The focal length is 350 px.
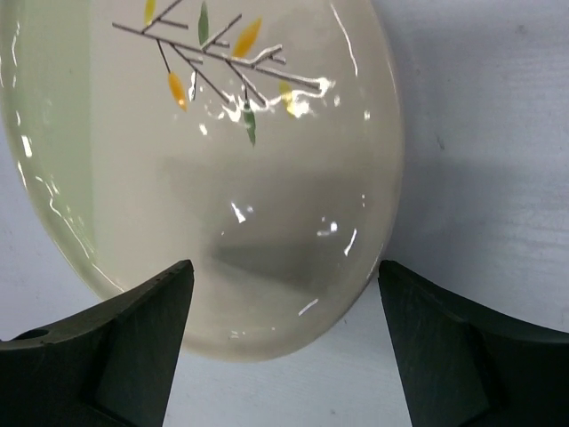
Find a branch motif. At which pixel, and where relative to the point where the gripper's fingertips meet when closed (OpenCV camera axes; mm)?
(203, 51), offset (-35, -95, 2)

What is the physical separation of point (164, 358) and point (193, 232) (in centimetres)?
7.6

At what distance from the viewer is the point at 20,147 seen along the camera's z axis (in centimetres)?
21.5

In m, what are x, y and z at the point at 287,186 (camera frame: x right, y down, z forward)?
(-0.001, -0.013, 0.153)

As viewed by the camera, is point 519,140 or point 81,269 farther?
point 81,269

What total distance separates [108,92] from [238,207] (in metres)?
0.092

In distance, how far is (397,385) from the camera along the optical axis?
6.88 inches

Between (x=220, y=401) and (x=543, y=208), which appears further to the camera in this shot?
(x=220, y=401)

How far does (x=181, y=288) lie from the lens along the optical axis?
134 millimetres

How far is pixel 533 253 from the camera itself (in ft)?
0.429

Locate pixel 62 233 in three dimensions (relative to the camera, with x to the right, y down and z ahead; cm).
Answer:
(-14.1, 1.1, 21.6)

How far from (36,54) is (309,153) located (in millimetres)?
166

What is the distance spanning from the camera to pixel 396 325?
127mm

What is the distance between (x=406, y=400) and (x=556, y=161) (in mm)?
96

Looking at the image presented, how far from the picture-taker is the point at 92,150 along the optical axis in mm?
194

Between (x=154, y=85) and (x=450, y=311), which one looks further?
(x=154, y=85)

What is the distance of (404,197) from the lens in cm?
14.2

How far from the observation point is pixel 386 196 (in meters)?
0.140
